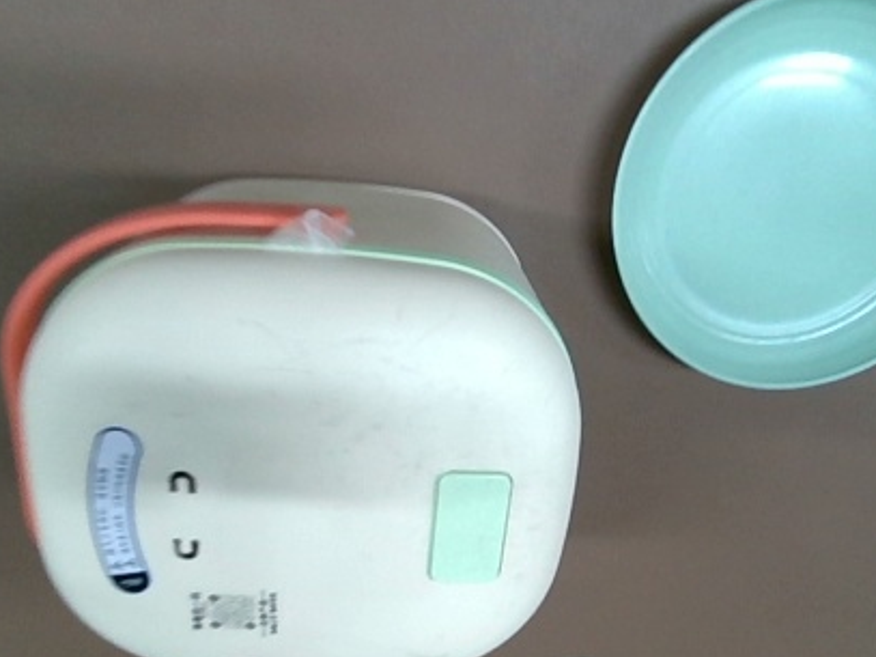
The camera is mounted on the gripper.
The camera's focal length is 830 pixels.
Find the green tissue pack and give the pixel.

green tissue pack not visible

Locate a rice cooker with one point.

(x=285, y=453)

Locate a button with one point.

(x=470, y=526)

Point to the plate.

(x=821, y=179)

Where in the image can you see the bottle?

bottle not found

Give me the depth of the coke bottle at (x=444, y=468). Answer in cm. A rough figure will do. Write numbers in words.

not in frame

